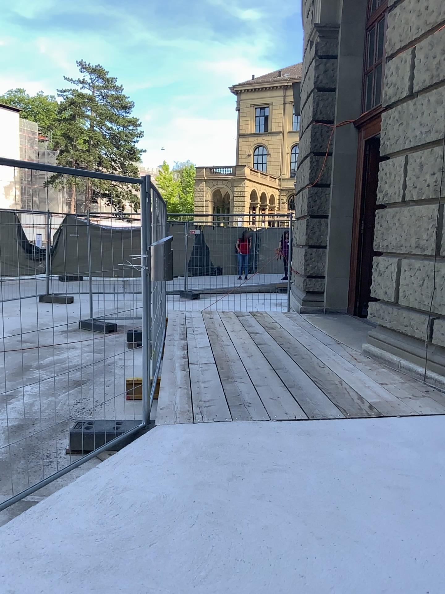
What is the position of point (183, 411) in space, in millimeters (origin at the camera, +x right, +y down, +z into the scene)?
(-298, 930, 3820)

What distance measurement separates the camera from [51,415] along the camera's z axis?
4238 mm

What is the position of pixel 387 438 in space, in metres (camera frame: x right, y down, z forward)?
(1.10, 0.98, 3.28)

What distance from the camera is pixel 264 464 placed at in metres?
2.93

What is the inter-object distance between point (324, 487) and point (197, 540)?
80 centimetres

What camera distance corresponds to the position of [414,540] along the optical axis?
7.42 feet

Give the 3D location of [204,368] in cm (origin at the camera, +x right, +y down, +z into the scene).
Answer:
(-17, 77, 485)

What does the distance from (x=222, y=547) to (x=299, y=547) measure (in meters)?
0.34

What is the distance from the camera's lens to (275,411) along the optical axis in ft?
12.4

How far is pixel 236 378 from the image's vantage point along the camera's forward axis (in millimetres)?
4551

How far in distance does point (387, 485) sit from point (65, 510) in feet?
5.64

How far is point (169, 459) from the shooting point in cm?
298

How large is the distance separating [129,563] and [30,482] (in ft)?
4.59

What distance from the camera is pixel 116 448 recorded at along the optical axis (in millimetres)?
3404

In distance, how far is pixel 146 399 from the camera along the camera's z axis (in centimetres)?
359

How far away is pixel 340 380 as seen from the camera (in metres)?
4.46
